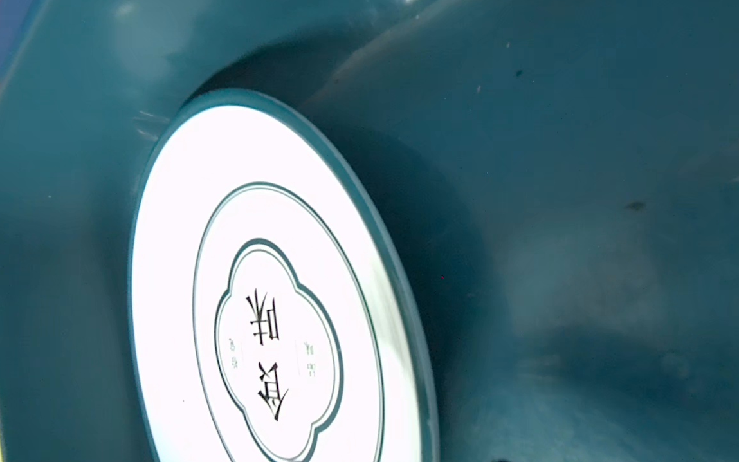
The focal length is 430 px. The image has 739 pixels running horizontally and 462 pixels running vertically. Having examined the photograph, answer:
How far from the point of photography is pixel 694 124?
0.09 meters

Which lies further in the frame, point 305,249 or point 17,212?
point 17,212

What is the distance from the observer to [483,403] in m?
0.12

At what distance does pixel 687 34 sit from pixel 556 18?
27mm

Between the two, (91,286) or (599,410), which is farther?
(91,286)

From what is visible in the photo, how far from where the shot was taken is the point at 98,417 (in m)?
0.21

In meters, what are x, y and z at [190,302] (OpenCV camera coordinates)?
(-0.078, 0.030, 0.197)

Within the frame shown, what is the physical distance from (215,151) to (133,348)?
4.44 inches

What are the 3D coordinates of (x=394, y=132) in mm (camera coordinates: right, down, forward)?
(8, -29, 135)

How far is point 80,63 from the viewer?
0.15 m

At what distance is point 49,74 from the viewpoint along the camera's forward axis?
0.495ft

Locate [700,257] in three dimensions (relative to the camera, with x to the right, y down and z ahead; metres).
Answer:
(0.070, 0.005, 0.087)

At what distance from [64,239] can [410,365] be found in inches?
7.45

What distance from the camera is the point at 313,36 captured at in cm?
13.8

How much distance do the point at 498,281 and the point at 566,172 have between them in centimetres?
3.2

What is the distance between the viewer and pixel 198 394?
0.20 meters

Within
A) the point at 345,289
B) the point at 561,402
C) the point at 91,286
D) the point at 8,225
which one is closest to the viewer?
the point at 561,402

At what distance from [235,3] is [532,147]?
89 mm

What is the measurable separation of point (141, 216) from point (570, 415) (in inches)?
7.33

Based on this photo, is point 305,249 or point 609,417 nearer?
point 609,417

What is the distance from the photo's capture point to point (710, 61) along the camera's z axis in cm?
8.3

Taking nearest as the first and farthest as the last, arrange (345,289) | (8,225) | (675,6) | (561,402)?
(675,6)
(561,402)
(345,289)
(8,225)

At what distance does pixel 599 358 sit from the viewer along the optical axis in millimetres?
101
